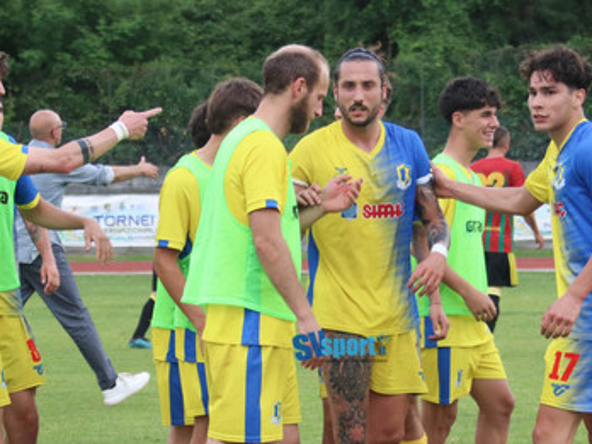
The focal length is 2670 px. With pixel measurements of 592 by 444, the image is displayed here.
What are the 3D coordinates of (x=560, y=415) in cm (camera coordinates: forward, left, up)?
(1116, -111, -81)

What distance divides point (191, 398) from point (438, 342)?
1.86 m

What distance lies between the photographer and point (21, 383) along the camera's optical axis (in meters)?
13.0

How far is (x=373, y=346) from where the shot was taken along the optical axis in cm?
1216

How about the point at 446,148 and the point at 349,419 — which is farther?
the point at 446,148

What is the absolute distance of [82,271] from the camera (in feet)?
180

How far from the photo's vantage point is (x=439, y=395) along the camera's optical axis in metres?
14.2

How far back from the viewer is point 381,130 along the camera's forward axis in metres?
12.4

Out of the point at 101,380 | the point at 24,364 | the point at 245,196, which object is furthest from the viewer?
the point at 101,380

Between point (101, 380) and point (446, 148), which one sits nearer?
point (446, 148)

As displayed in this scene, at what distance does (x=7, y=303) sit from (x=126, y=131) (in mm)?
1191

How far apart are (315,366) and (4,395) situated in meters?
1.85

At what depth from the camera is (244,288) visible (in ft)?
35.7

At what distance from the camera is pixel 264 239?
10.6 m

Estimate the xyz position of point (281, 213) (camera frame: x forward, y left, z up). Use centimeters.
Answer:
(1080, 6, 3)

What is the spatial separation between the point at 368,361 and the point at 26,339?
194 cm

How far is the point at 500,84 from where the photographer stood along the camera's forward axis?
78411mm

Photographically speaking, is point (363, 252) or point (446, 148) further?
point (446, 148)

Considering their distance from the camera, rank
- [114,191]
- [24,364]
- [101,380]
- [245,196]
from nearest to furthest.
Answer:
[245,196] → [24,364] → [101,380] → [114,191]

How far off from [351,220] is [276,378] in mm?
1503

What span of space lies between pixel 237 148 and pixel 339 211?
3.63ft

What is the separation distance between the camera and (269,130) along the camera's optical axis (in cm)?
1101

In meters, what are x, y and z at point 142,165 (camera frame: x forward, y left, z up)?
(14.71, 0.85, 0.31)
